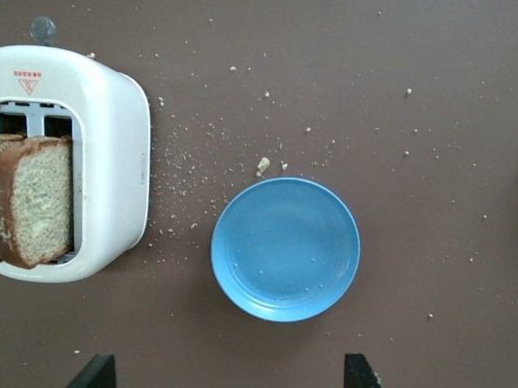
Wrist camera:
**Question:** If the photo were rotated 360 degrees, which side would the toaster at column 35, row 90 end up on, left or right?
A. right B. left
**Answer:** B.

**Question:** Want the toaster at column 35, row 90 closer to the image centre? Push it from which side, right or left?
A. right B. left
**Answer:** B.

